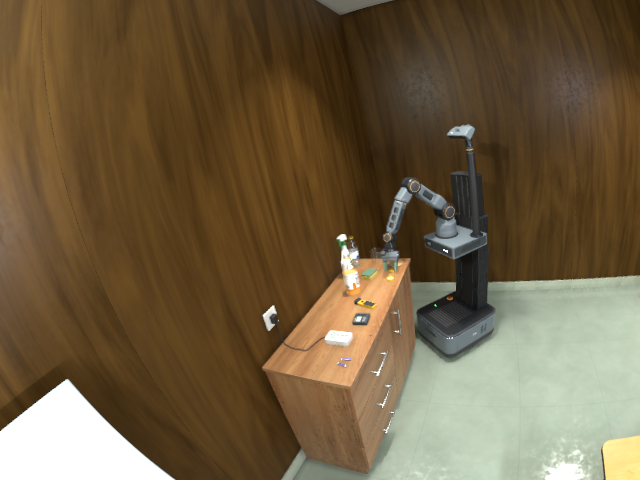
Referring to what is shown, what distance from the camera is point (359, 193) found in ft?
7.811

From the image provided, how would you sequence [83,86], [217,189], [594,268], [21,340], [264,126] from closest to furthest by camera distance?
[21,340] → [83,86] → [217,189] → [264,126] → [594,268]

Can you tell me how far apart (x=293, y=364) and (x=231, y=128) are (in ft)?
3.330

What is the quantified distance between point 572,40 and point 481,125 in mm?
1158

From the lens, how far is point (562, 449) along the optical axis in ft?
3.408

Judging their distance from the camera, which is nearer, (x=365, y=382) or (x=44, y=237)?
(x=44, y=237)

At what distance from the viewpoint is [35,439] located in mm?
271

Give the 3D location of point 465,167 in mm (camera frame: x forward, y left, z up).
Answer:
(2376, -1229, 612)

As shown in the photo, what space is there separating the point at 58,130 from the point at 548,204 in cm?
306.6

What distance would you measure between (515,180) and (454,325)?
4.318ft

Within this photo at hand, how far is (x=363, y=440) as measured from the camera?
1.216 meters

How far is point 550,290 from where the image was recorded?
2.350m

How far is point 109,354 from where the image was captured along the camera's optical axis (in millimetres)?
690

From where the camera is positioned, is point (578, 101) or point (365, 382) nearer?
point (365, 382)

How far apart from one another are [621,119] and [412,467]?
2.979m

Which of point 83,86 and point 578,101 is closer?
point 83,86

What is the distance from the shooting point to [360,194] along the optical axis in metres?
2.399

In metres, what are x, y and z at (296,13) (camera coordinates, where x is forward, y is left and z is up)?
(1.621, 0.151, 1.455)

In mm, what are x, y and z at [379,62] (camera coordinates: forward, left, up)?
(2326, -510, 1520)

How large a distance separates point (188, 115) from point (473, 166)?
5.030 feet

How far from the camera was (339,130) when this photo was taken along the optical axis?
82.72 inches

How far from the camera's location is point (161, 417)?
2.643ft

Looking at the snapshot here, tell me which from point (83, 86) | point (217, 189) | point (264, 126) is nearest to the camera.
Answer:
point (83, 86)
